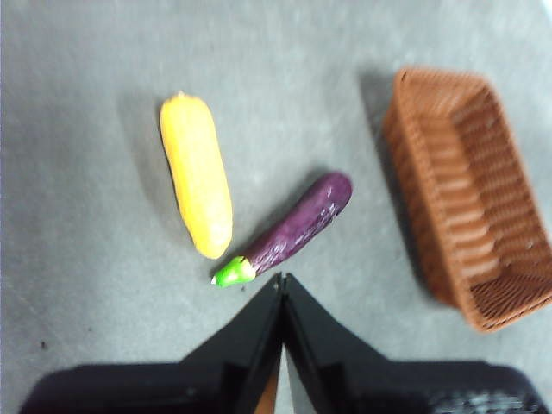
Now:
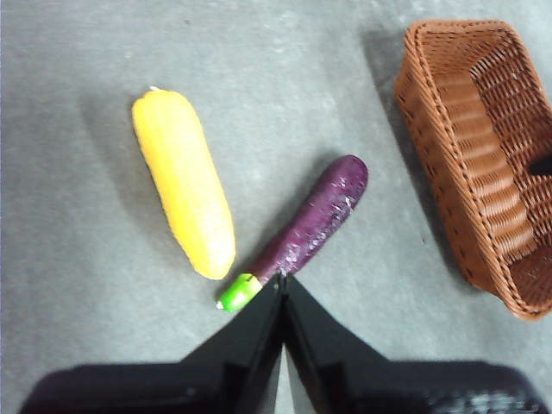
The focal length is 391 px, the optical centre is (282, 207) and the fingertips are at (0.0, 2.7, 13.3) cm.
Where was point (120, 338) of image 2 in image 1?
[127, 295]
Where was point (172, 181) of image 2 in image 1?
[186, 172]
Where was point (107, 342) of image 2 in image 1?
[115, 297]
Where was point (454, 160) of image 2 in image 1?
[427, 186]
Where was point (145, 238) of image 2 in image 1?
[157, 216]
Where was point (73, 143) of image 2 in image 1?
[108, 132]
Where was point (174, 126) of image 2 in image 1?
[194, 127]
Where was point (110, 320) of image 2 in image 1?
[121, 279]
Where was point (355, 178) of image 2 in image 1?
[340, 190]
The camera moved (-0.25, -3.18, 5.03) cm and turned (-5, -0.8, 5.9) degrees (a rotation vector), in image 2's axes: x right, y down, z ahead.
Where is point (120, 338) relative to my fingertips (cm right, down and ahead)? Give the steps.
In image 1: (127, 295)
Lens distortion: small
With the camera's turn undone = (127, 295) rotated by (5, 0.8, -5.9) degrees = (144, 274)
Shift in y = 274 - 338 = -64 px
Pixels from centre = 274 - 207 = 67 px
Depth = (focal length * move down - pixels from centre * move ahead) / shift = (391 * (-3.18) - 67 * 5.03) / (-64) = (-1243.38 - 337.01) / (-64) = -1580.39 / (-64) = 24.7 cm
Right of the camera = (x - centre x) * depth / focal length = (120 - 282) * 24.7 / 391 = -10.2 cm
Down from the camera = (y - centre y) * depth / focal length = (338 - 207) * 24.7 / 391 = 8.3 cm
From the fingertips = (right, down, depth) - fingertips = (-10.2, 8.3, 24.7) - (0.0, 2.7, 13.3) = (-10.2, 5.6, 11.4) cm
Between the fingers? no
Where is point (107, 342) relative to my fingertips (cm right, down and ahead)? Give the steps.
In image 1: (115, 297)
Lens distortion: small
With the camera's turn undone = (115, 297) rotated by (5, 0.8, -5.9) degrees = (132, 277)
Shift in y = 277 - 342 = -65 px
Pixels from centre = 277 - 207 = 70 px
Depth = (focal length * move down - pixels from centre * move ahead) / shift = (391 * (-3.18) - 70 * 5.03) / (-65) = (-1243.38 - 352.1) / (-65) = -1595.48 / (-65) = 24.5 cm
Right of the camera = (x - centre x) * depth / focal length = (107 - 282) * 24.5 / 391 = -11.0 cm
Down from the camera = (y - centre y) * depth / focal length = (342 - 207) * 24.5 / 391 = 8.5 cm
From the fingertips = (right, down, depth) - fingertips = (-11.0, 8.5, 24.5) - (0.0, 2.7, 13.3) = (-11.0, 5.8, 11.2) cm
Between the fingers? no
